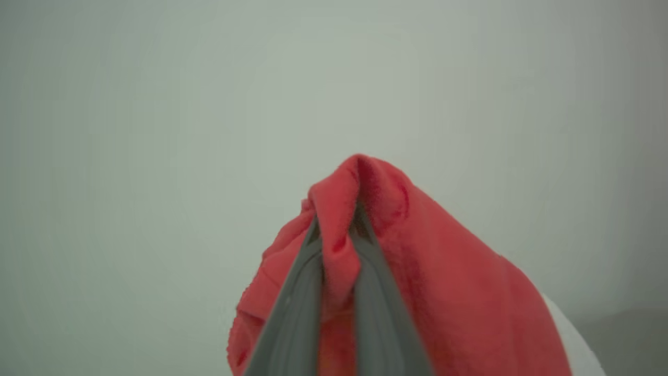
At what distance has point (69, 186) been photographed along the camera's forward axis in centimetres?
42.7

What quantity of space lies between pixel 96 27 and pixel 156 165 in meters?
0.249

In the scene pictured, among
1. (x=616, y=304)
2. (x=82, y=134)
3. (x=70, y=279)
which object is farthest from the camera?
(x=616, y=304)

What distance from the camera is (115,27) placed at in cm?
40.8

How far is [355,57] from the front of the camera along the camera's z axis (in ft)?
1.575

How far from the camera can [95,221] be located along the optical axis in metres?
0.466

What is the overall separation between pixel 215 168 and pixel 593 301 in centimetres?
97.7

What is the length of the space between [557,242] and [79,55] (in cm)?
105.5

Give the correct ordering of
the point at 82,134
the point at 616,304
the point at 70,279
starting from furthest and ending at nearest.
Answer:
the point at 616,304, the point at 70,279, the point at 82,134

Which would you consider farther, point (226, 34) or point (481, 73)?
point (481, 73)

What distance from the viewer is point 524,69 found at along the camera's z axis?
1.791ft

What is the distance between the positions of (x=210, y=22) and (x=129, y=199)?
0.358 m

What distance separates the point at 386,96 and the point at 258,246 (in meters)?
0.403

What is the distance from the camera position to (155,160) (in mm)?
468

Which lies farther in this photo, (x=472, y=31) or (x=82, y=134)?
(x=472, y=31)

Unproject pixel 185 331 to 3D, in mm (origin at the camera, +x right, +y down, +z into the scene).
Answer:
(-311, 273, 508)

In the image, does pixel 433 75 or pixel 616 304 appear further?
pixel 616 304

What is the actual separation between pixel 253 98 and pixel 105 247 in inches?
16.06

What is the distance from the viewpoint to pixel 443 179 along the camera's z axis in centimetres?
54.9

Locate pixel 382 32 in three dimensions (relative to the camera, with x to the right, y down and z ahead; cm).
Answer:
(8.9, -31.7, 47.3)

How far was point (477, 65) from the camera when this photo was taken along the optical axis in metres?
0.534

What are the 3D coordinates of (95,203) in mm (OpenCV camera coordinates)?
(-458, 8, 462)

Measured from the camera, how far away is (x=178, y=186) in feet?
1.580
